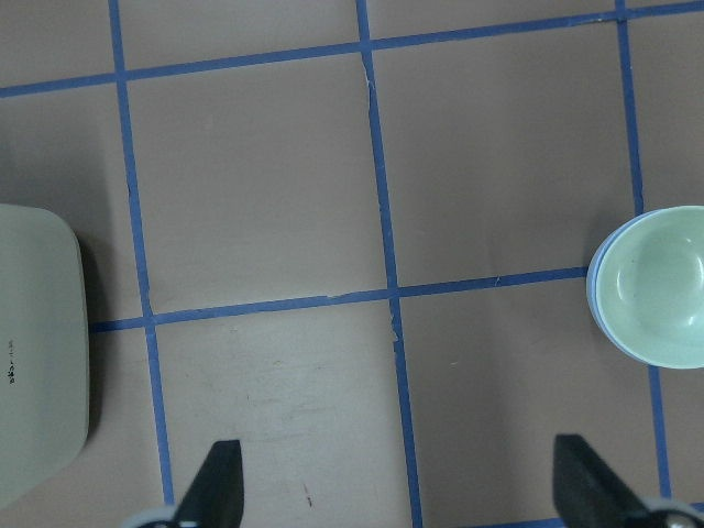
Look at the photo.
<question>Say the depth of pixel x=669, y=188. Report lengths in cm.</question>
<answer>approximately 47.8 cm</answer>
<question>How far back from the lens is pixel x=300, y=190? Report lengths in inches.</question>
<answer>approximately 19.2 in</answer>
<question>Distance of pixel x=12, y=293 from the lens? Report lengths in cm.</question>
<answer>approximately 39.5 cm</answer>
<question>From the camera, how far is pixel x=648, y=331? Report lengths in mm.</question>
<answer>approximately 468 mm</answer>
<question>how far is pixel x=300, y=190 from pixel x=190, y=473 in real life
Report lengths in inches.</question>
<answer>approximately 11.7 in</answer>
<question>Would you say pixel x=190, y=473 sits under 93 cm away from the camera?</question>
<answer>yes</answer>
